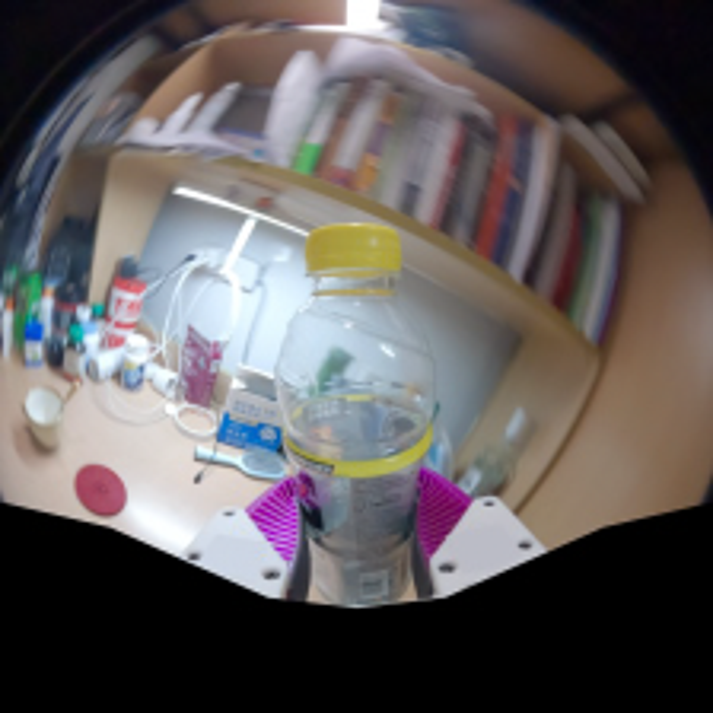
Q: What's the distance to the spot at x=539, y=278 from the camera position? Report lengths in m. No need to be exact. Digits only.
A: 0.34
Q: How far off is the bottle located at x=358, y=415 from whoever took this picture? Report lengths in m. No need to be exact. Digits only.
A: 0.08
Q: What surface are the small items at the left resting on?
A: A light wooden desk
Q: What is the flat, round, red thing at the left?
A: A red disc, like a coaster
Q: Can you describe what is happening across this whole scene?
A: A gripper with purple ribbed fingers is holding a clear plastic drink container with a yellow cap. Behind it is a cluttered wooden workspace with small containers, a cup, white cables and a blue and white box. A shelf full of books and papers runs above.
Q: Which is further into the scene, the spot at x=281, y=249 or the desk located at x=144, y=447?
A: spot at x=281, y=249
